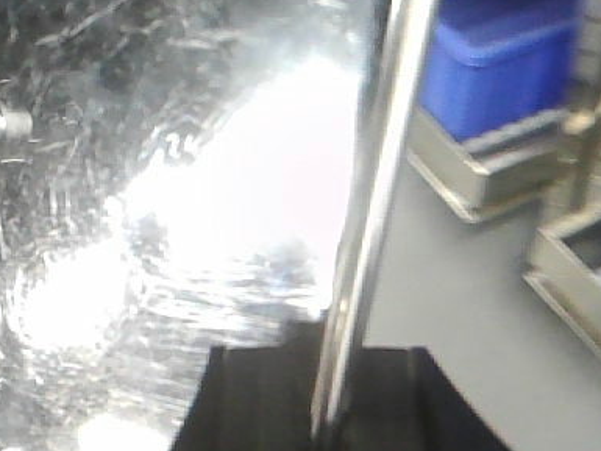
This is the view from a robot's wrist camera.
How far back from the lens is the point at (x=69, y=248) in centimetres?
17.5
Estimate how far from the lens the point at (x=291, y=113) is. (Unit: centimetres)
15.2
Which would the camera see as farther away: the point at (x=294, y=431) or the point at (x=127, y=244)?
point at (x=127, y=244)
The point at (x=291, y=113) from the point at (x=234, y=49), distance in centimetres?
1.8
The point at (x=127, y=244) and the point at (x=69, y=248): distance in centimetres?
1.6
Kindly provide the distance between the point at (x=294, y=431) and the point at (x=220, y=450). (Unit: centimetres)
1.0
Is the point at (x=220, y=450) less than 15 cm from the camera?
yes
